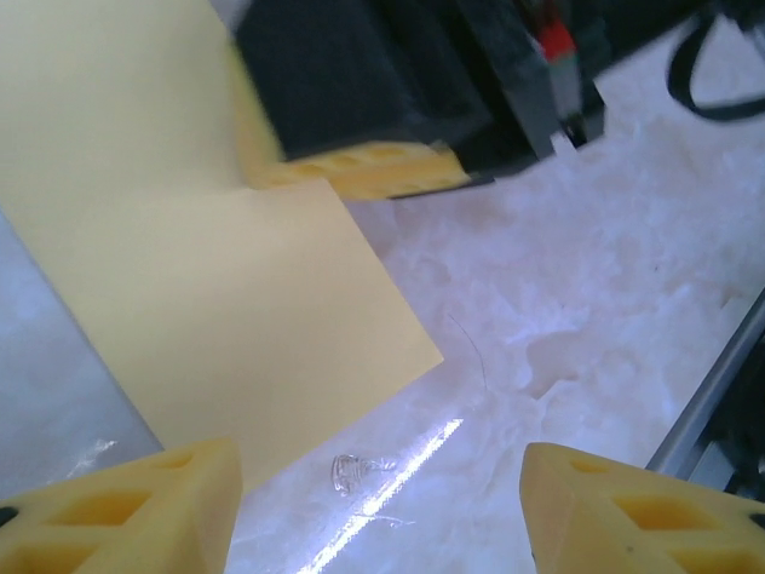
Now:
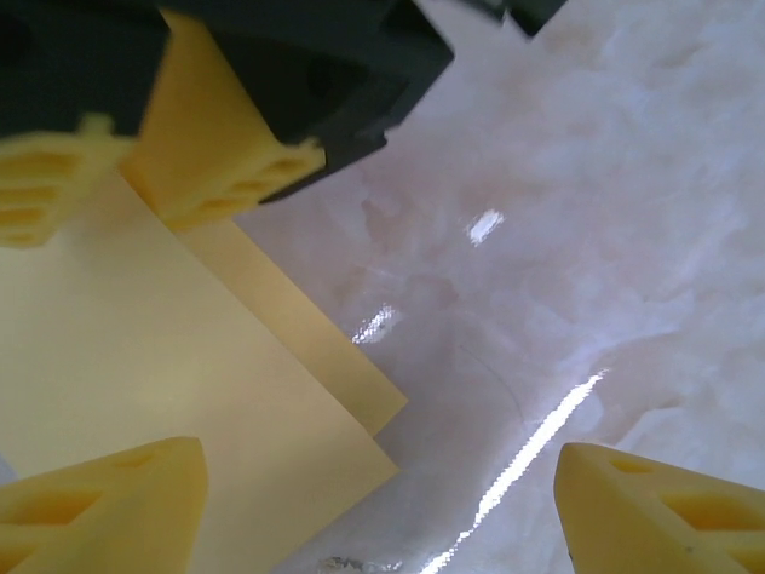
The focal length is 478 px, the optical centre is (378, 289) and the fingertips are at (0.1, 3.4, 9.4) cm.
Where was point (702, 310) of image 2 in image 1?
[593, 320]
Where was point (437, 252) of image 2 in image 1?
[439, 245]
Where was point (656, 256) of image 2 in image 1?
[571, 280]
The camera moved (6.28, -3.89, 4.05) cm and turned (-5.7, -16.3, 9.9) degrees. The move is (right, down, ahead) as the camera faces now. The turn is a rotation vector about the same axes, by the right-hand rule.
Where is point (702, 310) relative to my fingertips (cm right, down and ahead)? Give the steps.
Match in image 1: (593, 320)
Lens distortion: small
Corrected for the turn = (593, 320) rotated by (5.7, 16.3, -9.9) degrees = (785, 215)
Shift in y = 215 - 310 = -95 px
Pixels from centre = 215 - 289 = -74 px
Depth = (focal length × move down - pixels from centre × move ahead) / shift = (478 × (-3.89) - (-74) × 4.05) / (-95) = (-1859.42 - (-299.7)) / (-95) = -1559.72 / (-95) = 16.4 cm
Right of the camera ≈ 11.3 cm
Down from the camera ≈ 0.7 cm
From the fingertips = (right, down, depth) - fingertips = (11.3, 0.7, 16.4) - (0.1, 3.4, 9.4) = (11.2, -2.7, 7.0) cm
Would closing now pinch that exact spot? no
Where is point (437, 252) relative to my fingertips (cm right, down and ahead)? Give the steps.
Match in image 1: (439, 245)
Lens distortion: small
Corrected for the turn = (439, 245) rotated by (5.7, 16.3, -9.9) degrees = (574, 167)
Shift in x = 574 - 437 = 137 px
Pixels from centre = 574 - 378 = 196 px
Depth = (focal length × move right - pixels from centre × move ahead) / shift = (478 × 6.28 - 196 × 4.05) / 137 = (3001.84 - 793.8) / 137 = 2208.04 / 137 = 16.1 cm
Right of the camera = (x - centre x) × depth / focal length = (437 - 378) × 16.1 / 478 = 2.0 cm
Down from the camera = (y - centre y) × depth / focal length = (252 - 289) × 16.1 / 478 = -1.2 cm
From the fingertips = (right, down, depth) - fingertips = (2.0, -1.2, 16.1) - (0.1, 3.4, 9.4) = (1.9, -4.6, 6.7) cm
Would closing now pinch that exact spot? no
